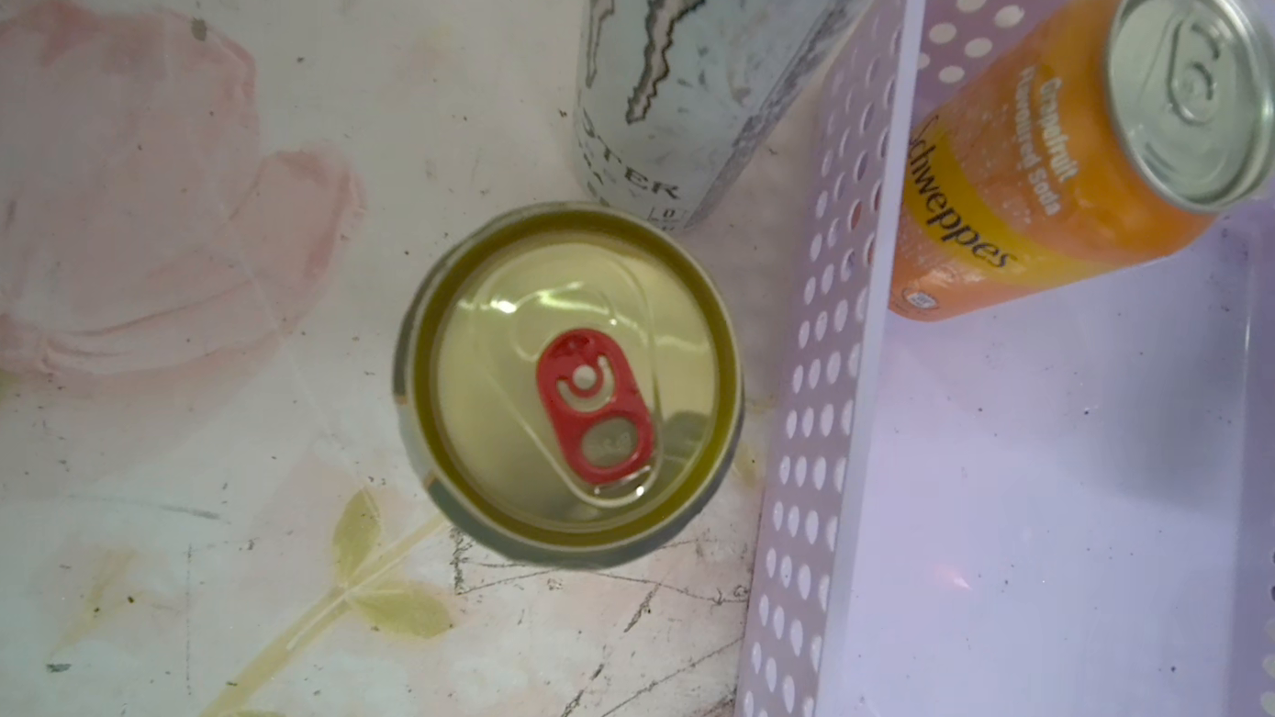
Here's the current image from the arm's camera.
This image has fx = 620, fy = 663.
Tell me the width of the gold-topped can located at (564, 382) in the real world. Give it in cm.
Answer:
5.6 centimeters
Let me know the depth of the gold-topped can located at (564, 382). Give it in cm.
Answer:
10.3 centimeters
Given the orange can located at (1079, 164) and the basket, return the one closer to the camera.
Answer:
the orange can
